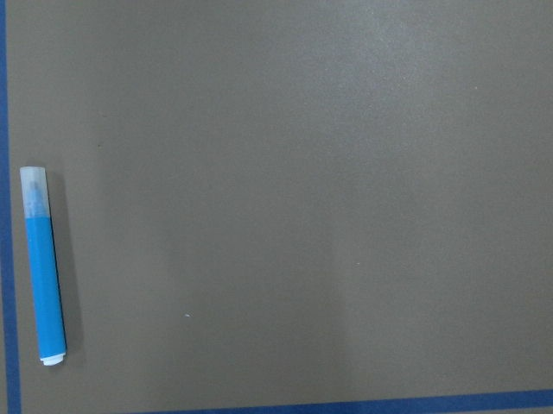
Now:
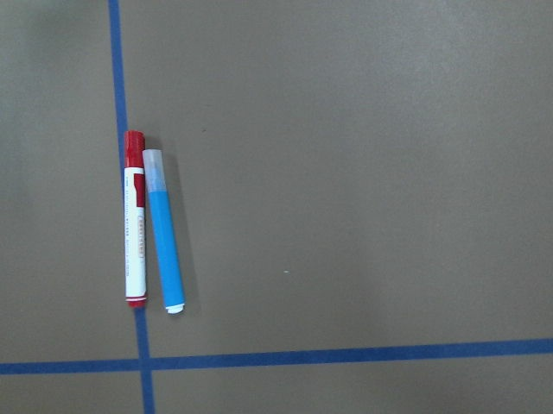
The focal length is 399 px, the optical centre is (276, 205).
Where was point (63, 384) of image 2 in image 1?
out of view
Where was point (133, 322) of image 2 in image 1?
[3, 374]
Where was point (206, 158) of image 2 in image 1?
[100, 179]
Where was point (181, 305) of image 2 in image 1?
[60, 356]
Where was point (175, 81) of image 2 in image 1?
[67, 87]
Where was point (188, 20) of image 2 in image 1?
[86, 16]
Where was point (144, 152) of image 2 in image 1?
[22, 170]
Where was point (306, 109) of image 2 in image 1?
[217, 127]
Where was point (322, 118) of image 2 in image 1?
[235, 139]
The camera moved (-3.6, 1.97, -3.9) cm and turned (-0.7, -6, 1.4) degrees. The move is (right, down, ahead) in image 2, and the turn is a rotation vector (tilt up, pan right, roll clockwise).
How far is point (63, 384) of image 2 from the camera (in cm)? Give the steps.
Match in image 1: out of view, so can't triangulate
Estimated depth ≈ 34.0 cm
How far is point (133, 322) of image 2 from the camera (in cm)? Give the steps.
Match in image 1: (3, 374)
Lens distortion: small
Without the rotation = (3, 374) rotated by (0.7, 6, -1.4) degrees = (65, 364)
Parallax in x = 65 − 133 = -68 px
Pixels from centre = 65 − 276 = -211 px
Depth = (focal length × move right − pixels from centre × move ahead) ÷ parallax = (399 × (-3.6) − (-211) × (-3.9)) ÷ (-68) = (-1436.4 − 822.9) ÷ (-68) = -2259.3 ÷ (-68) = 33.2 cm
